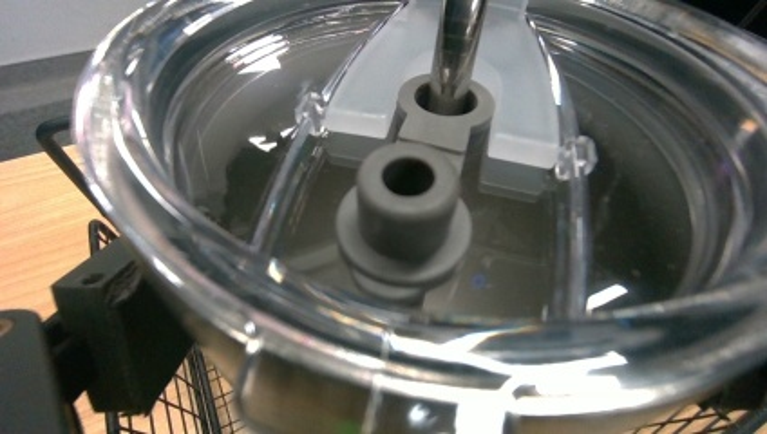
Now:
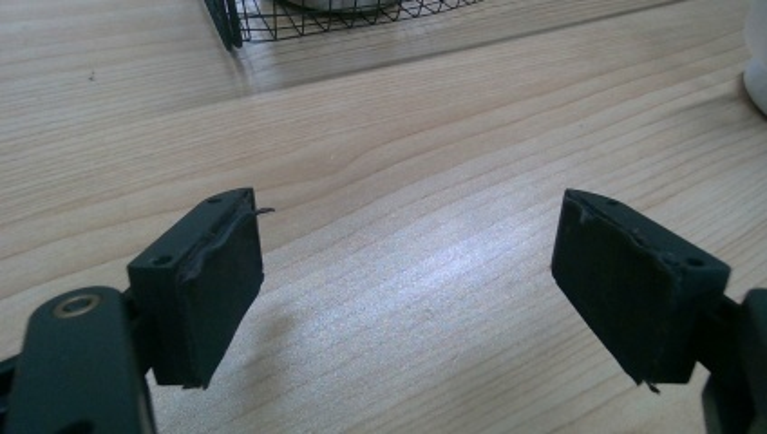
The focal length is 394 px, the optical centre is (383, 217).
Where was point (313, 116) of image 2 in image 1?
out of view
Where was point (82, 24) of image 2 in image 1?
out of view
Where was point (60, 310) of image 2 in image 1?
on the gripper
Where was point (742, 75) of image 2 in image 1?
out of view
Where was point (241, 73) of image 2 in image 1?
out of view
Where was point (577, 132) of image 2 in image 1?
out of view
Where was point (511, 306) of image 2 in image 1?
out of view
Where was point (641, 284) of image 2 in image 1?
on the gripper
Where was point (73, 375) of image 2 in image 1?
on the gripper
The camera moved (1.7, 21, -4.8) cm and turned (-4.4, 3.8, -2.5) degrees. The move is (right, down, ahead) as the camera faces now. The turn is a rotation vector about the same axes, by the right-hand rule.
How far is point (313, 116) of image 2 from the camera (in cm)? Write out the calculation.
Match in image 1: out of view, so can't triangulate
Estimated depth ≈ 17.2 cm
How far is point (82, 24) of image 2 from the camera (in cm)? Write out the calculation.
Match in image 1: out of view, so can't triangulate
Estimated depth ≈ 18.8 cm
